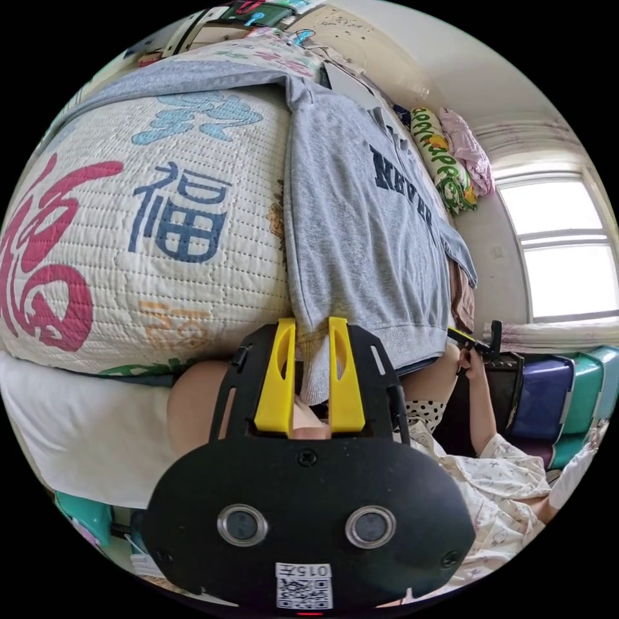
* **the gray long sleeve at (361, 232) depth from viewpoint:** 10.0 in.
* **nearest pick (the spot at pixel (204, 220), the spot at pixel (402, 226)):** The spot at pixel (204, 220).
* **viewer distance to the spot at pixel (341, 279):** 8.2 in.
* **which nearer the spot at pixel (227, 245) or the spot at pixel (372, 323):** The spot at pixel (227, 245).
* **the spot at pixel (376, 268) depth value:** 10.6 in.
